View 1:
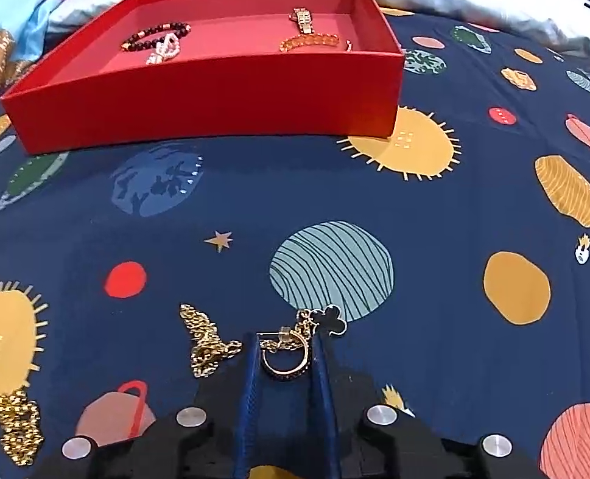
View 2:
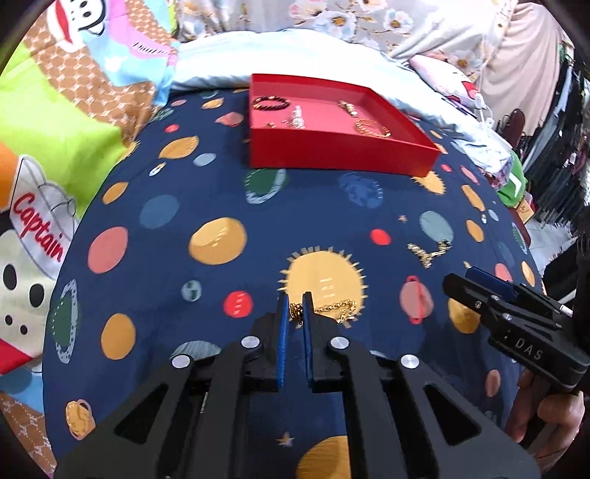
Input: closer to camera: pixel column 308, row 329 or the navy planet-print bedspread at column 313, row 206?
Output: pixel column 308, row 329
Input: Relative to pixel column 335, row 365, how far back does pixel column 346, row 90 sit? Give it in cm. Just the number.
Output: 30.3
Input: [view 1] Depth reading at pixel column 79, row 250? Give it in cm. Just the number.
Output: 16.0
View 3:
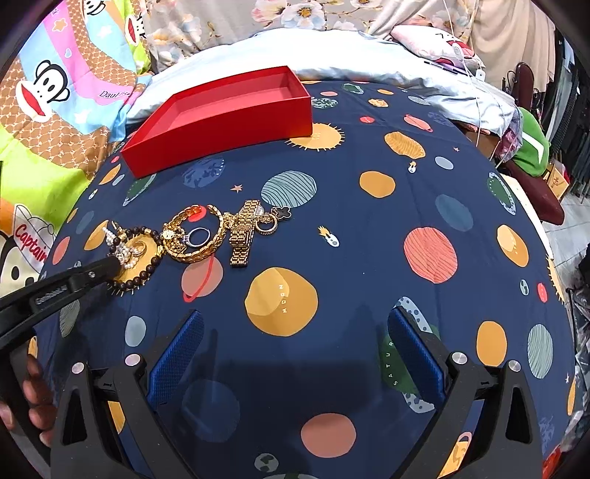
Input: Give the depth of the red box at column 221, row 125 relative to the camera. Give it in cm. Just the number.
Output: 21.4
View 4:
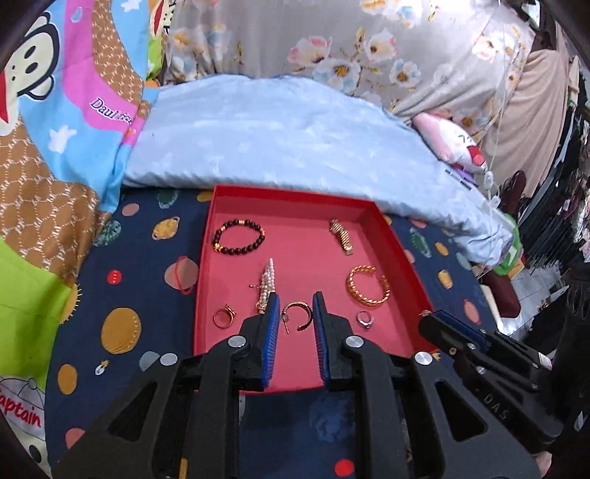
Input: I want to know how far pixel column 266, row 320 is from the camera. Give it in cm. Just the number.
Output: 9.2
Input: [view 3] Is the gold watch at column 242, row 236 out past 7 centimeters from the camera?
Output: Yes
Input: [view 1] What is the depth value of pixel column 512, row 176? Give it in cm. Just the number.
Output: 18.4
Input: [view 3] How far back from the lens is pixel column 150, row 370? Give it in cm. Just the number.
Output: 6.0
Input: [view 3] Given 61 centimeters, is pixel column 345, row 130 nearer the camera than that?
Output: Yes
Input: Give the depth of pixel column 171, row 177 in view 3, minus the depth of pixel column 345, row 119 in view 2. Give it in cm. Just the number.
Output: -11.3
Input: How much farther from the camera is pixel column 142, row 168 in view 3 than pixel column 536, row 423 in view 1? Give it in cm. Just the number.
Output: 13.0
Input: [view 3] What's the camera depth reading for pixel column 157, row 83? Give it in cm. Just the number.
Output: 52.8
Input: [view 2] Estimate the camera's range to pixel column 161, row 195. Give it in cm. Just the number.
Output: 19.3
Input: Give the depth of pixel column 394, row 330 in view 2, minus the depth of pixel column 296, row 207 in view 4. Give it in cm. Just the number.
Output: -17.0
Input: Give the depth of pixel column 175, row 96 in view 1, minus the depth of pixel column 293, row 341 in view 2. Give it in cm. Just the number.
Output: 4.2
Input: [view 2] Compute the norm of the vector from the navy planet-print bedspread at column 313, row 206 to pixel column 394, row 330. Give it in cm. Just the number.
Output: 13.1
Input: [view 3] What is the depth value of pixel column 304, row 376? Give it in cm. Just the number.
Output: 11.6
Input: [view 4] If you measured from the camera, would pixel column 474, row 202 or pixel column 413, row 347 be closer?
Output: pixel column 413, row 347
